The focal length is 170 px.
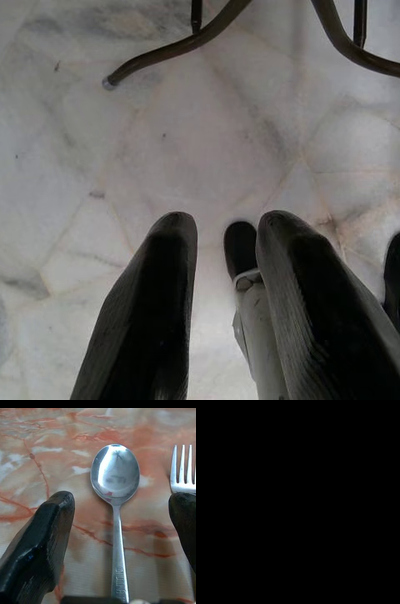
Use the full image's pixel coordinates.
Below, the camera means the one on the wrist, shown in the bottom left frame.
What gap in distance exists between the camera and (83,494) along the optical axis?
5.07 inches

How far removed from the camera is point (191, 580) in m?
0.084

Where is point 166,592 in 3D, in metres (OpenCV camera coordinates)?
(0.034, 0.043, 0.083)

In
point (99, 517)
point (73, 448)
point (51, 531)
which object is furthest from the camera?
point (73, 448)

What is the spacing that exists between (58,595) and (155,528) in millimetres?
68

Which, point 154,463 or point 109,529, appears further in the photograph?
point 154,463

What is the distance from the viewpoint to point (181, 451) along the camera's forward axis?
0.152 metres

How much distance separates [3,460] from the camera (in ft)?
0.548

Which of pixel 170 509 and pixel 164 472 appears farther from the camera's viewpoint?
pixel 164 472

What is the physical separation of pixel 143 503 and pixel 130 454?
0.131 feet

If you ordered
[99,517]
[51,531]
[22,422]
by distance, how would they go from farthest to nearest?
[22,422] → [99,517] → [51,531]

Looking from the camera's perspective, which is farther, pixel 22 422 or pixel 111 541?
pixel 22 422

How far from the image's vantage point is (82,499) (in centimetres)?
12.5

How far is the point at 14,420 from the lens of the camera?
22.7cm

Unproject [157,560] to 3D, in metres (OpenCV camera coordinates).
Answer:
(0.033, 0.031, 0.093)

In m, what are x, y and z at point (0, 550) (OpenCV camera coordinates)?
(-0.061, 0.028, 0.104)

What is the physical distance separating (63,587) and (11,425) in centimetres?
22.2

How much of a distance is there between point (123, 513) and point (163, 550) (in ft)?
0.113

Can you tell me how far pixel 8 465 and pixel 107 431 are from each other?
4.44 inches

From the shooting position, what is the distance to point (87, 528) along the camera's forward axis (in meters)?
0.109

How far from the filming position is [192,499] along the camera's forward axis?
0.269 ft

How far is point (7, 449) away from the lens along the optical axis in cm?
18.1
